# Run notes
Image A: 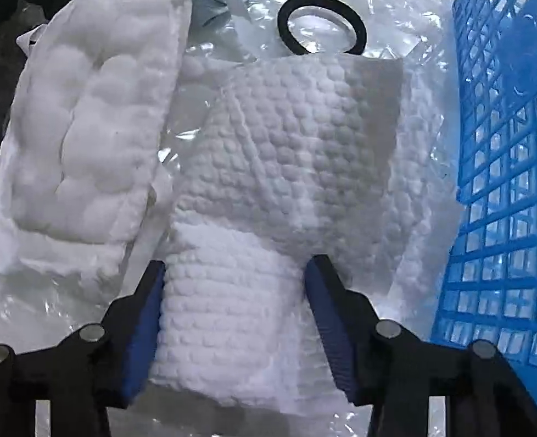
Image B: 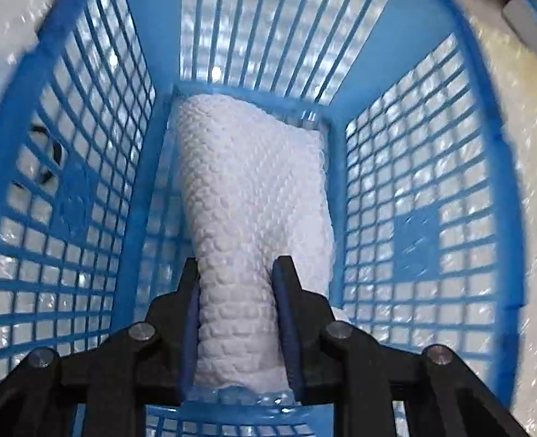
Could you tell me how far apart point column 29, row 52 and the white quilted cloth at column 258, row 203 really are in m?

It comes to 0.101 m.

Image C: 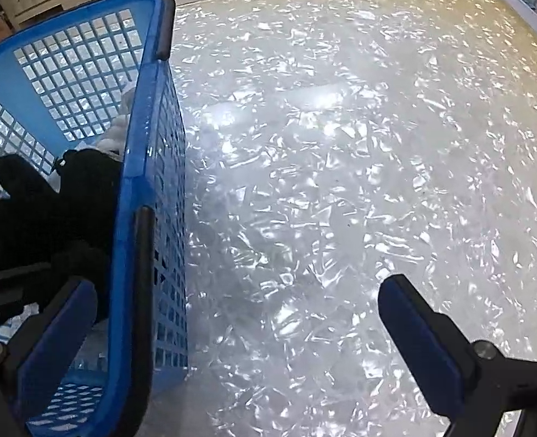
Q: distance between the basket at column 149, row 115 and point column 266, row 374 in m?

About 0.168 m.

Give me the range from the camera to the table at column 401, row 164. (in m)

About 0.258 m.

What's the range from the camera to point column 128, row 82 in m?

Around 0.236 m.

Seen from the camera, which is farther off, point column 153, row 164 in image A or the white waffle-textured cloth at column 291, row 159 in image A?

Farther: point column 153, row 164 in image A

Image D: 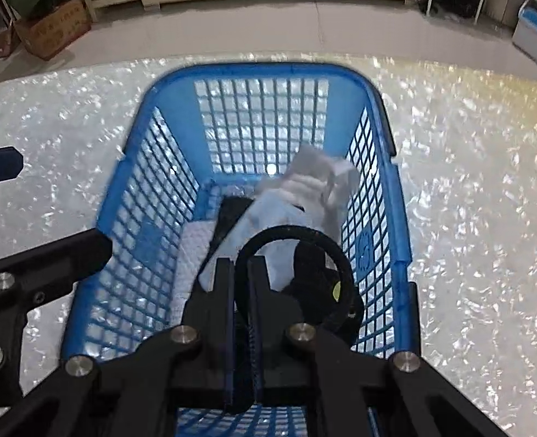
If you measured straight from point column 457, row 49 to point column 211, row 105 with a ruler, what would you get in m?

Somewhere around 1.412 m.

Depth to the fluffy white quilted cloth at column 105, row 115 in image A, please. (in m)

0.128 m, roughly.

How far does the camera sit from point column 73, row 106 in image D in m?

I'd say 0.434 m.

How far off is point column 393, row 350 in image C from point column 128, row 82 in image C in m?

Just about 0.278 m.

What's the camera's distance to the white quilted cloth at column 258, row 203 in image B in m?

It's roughly 0.132 m from the lens.

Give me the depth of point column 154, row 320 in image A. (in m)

Point column 154, row 320 in image A sits about 0.099 m away.

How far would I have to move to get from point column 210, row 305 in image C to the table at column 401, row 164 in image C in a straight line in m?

Approximately 0.183 m.

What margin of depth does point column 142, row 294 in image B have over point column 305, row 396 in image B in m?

It's 0.110 m farther away.

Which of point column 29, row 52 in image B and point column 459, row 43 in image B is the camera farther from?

Point column 459, row 43 in image B is more distant.

